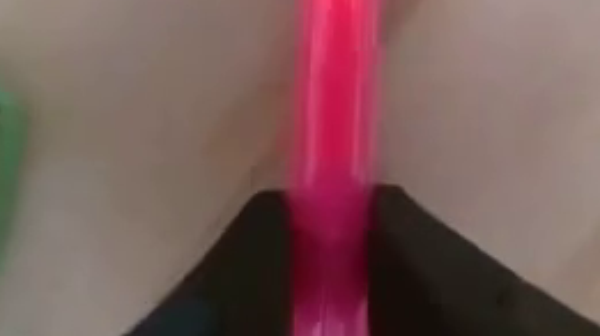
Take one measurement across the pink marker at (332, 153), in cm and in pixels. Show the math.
Real span ≈ 1.1 cm
Endpoints: (291, 152), (372, 154)
Apparent span = √((372 - 291)² + (154 - 152)²) = 81 px
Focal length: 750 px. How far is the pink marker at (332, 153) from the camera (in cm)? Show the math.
Distance = focal length · real span / apparent span = 750 · 1.1 / 81 = 10.2 cm
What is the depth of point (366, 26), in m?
0.099
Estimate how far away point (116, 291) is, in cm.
10.8
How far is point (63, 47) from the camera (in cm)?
10.0
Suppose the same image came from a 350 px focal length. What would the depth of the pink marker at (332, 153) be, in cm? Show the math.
Distance = focal length · real span / apparent span = 350 · 1.1 / 81 = 4.8 cm
